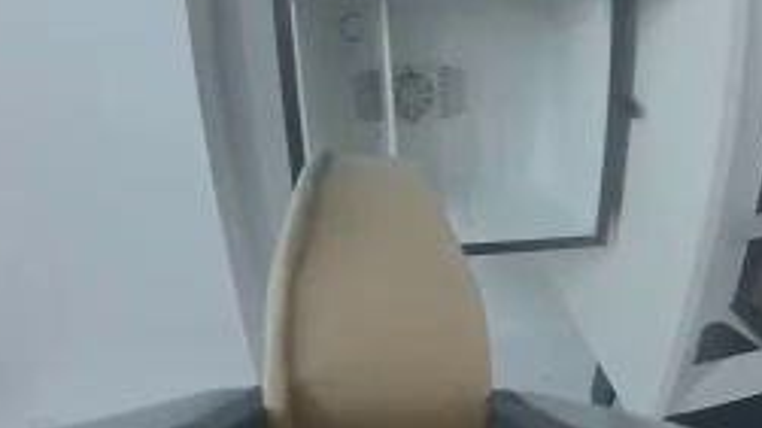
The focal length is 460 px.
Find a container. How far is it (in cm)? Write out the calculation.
Position in the image: (374, 402)
Edges: (262, 368), (490, 368)
Apparent span = 490 − 262 = 228 px
True span ≈ 4.7 cm
Distance = focal length × true span ÷ apparent span = 460 × 4.7 ÷ 228 = 9.5 cm
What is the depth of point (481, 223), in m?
0.709
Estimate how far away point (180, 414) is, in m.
0.074
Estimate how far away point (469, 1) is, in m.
0.743
